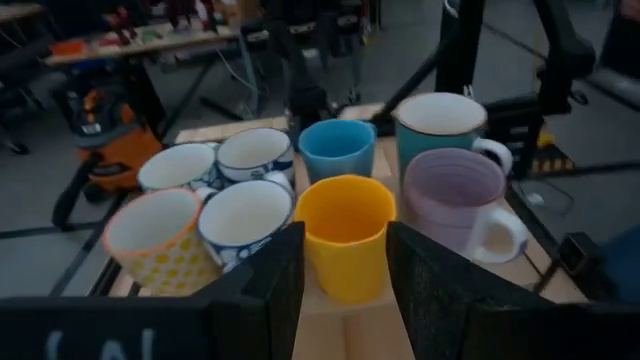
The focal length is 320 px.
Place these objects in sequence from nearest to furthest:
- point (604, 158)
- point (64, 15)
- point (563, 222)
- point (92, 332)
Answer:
point (92, 332) → point (563, 222) → point (604, 158) → point (64, 15)

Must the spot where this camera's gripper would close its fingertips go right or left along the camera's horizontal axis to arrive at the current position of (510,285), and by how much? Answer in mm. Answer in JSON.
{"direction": "right", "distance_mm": 28}

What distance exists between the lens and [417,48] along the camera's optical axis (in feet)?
13.09

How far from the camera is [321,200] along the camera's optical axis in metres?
0.31

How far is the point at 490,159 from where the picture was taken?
326mm

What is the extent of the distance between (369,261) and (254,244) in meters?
0.10

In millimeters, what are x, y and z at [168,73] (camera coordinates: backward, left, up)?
(-4433, 2122, 1511)

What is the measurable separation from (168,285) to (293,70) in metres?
0.34

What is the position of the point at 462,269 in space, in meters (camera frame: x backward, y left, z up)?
(-0.071, -0.031, -0.019)

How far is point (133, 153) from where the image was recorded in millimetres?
2293

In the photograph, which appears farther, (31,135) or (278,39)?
(31,135)

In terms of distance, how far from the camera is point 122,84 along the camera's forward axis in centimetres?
283.2

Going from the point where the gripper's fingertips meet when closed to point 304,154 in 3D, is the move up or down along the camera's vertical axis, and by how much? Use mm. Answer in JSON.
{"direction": "up", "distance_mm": 51}

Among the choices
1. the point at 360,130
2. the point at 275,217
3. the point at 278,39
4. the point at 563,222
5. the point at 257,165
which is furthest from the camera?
the point at 563,222

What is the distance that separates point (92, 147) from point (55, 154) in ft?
4.72

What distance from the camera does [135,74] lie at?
119.35 inches

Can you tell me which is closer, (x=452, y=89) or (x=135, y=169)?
(x=452, y=89)

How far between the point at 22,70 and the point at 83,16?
2.678 ft

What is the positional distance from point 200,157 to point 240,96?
335.3cm

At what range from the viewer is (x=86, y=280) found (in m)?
1.89

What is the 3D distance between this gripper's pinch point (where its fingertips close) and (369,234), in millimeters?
223

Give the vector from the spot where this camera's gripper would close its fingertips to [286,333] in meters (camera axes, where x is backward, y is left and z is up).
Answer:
(0.036, 0.018, -0.015)

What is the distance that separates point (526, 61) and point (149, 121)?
151.54 inches

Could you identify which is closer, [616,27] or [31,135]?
[616,27]

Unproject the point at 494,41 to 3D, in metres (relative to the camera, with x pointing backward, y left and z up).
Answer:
(-3.843, -2.061, 1.696)

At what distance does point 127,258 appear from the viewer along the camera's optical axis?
0.884 feet

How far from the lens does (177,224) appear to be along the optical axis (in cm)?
30.3
